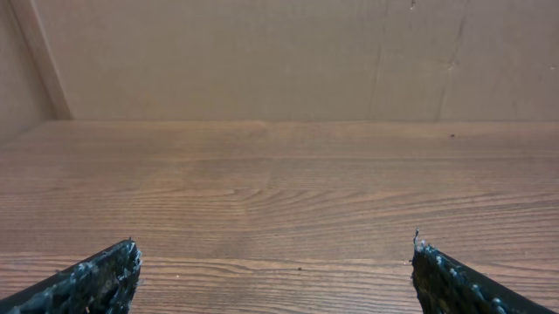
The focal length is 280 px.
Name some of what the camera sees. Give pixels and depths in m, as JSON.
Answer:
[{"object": "brown cardboard wall", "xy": [261, 52], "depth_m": 0.563}]

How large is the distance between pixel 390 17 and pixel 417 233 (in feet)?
1.318

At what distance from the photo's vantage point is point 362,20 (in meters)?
0.528

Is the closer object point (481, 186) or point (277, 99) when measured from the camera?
point (481, 186)

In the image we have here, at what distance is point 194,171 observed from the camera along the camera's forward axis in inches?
17.78

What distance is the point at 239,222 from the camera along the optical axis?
0.349 metres

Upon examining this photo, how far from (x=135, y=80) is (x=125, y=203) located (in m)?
0.329

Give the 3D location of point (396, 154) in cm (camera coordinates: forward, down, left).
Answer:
(48.6, -0.5, -19.8)

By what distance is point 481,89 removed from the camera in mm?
577

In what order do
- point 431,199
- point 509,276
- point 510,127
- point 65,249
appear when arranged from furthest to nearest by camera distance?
point 510,127 → point 431,199 → point 65,249 → point 509,276

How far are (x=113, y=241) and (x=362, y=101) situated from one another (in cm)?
50.6

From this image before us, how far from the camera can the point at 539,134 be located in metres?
0.545

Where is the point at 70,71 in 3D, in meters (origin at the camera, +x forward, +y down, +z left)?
(0.599, -0.184, 0.448)

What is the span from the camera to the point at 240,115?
0.628 m

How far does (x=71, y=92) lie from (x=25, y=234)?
40.2 centimetres

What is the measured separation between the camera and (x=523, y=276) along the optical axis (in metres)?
0.277

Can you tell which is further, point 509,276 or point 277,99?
point 277,99

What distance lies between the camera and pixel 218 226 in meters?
0.343
